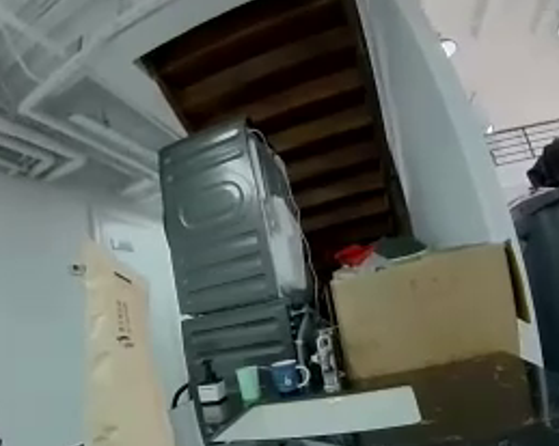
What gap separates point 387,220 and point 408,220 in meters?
0.192

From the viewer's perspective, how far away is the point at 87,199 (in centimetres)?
281.5

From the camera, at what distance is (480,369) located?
0.643 meters

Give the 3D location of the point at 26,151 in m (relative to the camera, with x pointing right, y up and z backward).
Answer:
(-1.792, 0.567, -2.030)

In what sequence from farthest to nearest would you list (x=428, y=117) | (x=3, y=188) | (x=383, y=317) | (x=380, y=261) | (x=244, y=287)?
1. (x=3, y=188)
2. (x=428, y=117)
3. (x=244, y=287)
4. (x=380, y=261)
5. (x=383, y=317)

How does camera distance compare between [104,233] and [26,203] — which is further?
[104,233]

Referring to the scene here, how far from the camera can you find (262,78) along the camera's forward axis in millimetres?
2018

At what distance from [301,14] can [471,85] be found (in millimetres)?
4231

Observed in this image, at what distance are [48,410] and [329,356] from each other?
220.4cm

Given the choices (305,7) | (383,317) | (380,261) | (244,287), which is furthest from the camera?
(305,7)

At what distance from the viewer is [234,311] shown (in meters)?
1.279

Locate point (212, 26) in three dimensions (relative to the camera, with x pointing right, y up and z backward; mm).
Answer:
(-402, 1200, -1872)

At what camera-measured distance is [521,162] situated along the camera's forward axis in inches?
201.65

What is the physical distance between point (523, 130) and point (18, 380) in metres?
7.797

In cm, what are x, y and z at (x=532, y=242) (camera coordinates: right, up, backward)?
(101.0, -4.5, -111.2)

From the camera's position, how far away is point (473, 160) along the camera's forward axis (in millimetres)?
1074

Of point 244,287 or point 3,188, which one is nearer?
point 244,287

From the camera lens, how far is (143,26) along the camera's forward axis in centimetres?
155.5

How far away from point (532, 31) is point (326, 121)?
3.318 metres

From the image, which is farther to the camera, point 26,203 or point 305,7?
point 26,203

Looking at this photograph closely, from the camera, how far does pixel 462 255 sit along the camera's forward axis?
0.832m

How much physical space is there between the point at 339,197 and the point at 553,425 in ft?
7.750

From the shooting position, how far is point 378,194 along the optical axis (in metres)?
2.719
